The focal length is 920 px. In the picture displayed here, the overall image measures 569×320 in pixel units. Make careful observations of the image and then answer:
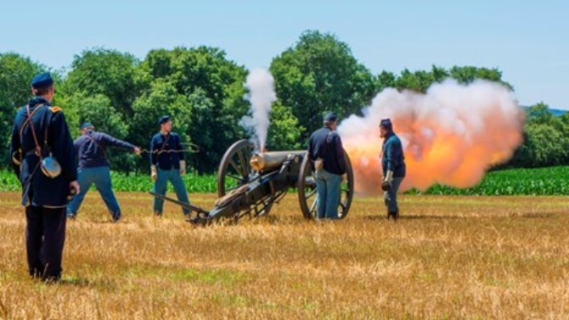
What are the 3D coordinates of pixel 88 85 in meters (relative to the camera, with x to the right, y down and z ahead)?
(-16.78, -6.41, 78.62)

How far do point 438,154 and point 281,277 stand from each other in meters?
12.3

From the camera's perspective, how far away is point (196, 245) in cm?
1174

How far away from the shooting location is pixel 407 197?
1475 inches

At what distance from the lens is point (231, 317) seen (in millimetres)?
6445

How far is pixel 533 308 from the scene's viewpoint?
7.08m

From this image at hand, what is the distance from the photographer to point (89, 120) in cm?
7081

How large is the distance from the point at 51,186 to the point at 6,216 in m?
9.75

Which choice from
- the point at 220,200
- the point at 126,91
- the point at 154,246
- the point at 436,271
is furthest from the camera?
the point at 126,91

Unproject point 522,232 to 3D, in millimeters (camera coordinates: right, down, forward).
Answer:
(3679, 1128, 14164)

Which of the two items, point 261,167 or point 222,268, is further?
point 261,167

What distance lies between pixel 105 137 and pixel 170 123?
1345 millimetres

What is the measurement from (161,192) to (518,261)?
348 inches

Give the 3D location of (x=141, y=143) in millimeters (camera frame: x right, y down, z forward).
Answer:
(-11575, -1374, 74188)

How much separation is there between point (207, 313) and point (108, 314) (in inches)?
27.9

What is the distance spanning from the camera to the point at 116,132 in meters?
70.1

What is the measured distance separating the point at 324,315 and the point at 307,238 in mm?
5926

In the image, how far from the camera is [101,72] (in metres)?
78.3

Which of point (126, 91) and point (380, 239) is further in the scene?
point (126, 91)

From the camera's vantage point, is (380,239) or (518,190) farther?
(518,190)

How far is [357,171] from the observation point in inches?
779

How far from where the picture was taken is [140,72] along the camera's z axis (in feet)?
258

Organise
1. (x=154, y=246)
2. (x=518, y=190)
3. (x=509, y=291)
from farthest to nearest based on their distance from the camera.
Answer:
(x=518, y=190) > (x=154, y=246) > (x=509, y=291)
